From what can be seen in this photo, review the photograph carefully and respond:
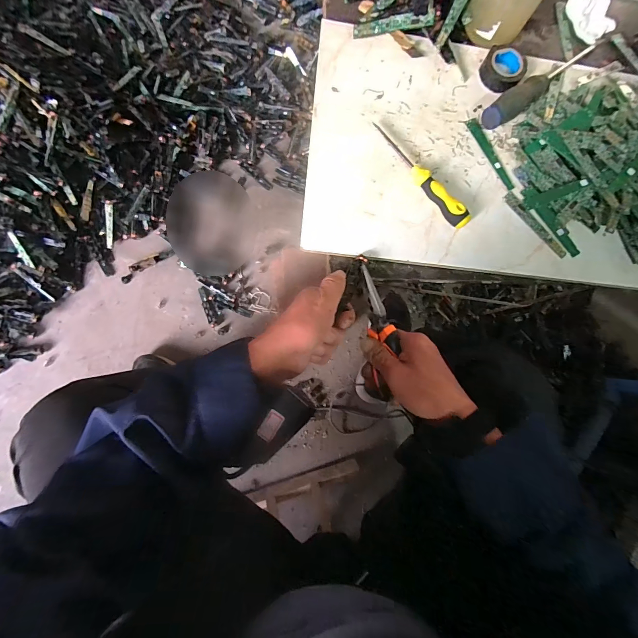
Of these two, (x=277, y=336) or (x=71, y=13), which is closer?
(x=277, y=336)

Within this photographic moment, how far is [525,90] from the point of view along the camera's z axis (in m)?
0.365

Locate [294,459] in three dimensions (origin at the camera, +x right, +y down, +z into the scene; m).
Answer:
(-0.055, 0.311, 0.710)

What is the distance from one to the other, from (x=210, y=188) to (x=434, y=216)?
610 mm

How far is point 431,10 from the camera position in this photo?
371mm

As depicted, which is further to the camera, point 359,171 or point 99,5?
point 99,5

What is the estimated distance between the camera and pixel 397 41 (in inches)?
15.05

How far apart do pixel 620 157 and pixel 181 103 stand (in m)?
0.807

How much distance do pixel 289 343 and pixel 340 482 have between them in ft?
1.799

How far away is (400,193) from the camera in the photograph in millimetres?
370

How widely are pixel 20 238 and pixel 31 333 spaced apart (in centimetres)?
19.8

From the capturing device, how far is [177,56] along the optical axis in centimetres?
77.2

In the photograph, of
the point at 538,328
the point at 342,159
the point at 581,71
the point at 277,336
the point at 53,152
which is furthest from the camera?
the point at 538,328

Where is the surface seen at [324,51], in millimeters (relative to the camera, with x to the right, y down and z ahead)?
(7, -313, 374)

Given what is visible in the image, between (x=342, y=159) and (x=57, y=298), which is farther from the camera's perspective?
(x=57, y=298)

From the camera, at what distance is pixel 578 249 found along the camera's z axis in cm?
37.9

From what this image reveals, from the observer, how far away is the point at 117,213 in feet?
2.364

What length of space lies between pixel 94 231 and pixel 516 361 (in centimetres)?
100.0

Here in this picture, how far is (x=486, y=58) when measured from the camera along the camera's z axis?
15.28 inches

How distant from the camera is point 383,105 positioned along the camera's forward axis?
377 millimetres

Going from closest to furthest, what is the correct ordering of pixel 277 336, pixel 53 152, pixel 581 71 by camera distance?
pixel 277 336 → pixel 581 71 → pixel 53 152

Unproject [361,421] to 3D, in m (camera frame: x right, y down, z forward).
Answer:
(0.100, 0.243, 0.757)

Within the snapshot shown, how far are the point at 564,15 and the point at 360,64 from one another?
305mm
